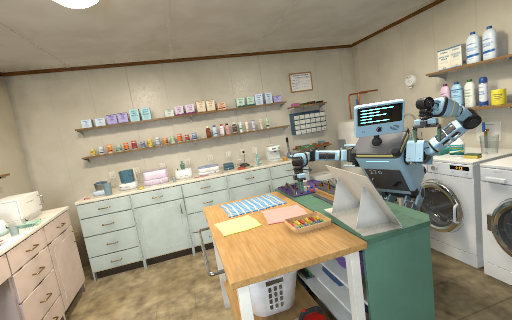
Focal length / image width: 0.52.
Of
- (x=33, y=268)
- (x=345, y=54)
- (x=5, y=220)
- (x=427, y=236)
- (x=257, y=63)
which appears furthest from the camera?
(x=345, y=54)

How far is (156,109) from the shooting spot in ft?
10.854

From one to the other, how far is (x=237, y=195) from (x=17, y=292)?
6.446 ft

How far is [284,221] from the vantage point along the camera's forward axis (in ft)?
5.000

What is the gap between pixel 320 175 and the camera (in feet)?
11.678

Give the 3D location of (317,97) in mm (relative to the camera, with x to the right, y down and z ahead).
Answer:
(870, -884, 3881)

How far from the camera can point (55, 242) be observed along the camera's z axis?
2232 millimetres

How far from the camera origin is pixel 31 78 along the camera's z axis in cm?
293.6

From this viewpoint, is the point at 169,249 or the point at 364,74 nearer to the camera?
the point at 169,249

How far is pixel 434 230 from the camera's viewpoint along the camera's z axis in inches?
95.29

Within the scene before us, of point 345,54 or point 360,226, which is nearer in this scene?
point 360,226

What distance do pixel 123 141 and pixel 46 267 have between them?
1.574 meters

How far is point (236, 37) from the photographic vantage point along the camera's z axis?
2.860 metres

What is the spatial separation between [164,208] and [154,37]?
5.551 ft

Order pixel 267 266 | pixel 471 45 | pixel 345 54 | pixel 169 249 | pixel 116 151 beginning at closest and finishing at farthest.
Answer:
pixel 267 266, pixel 471 45, pixel 169 249, pixel 116 151, pixel 345 54

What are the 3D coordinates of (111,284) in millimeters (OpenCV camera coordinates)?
(-1437, 1238, 2729)

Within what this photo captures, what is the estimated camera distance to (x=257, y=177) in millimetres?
3195

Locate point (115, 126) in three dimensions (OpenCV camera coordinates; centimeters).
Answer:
(-163.2, -38.9, 318.7)

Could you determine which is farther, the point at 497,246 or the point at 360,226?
the point at 497,246

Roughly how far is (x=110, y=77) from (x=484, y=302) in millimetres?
3909

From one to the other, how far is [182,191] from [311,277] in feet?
5.379

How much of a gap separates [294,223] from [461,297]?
1.377 meters

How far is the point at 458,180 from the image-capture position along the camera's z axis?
6.971 ft
